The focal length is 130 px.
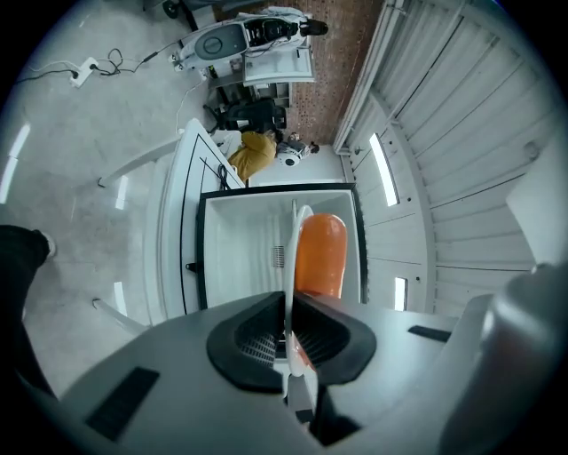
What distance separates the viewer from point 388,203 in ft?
5.20

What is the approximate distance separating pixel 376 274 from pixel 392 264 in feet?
1.91

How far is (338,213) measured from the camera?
38.9 centimetres

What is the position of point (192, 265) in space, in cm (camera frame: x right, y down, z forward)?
(-25.0, 10.4, 31.0)

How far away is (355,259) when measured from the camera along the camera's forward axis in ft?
1.04

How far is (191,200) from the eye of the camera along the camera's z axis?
351mm

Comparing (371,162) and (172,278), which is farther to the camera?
(371,162)

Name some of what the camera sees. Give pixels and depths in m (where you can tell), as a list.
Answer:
- plate [289,267]
- sausage [319,252]: 0.108 m

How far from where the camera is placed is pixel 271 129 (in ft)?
5.14

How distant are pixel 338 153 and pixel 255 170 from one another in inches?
106.37

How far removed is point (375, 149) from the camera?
164.6 cm

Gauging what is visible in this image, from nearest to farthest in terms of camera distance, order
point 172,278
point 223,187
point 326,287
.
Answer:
1. point 326,287
2. point 172,278
3. point 223,187

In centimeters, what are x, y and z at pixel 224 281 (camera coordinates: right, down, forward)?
(-19.3, 17.3, 38.4)

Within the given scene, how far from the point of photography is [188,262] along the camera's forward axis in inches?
12.59

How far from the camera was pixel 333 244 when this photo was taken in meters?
0.11

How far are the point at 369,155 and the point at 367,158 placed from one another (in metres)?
0.10

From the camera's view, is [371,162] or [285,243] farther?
[371,162]

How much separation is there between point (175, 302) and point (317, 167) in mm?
3724
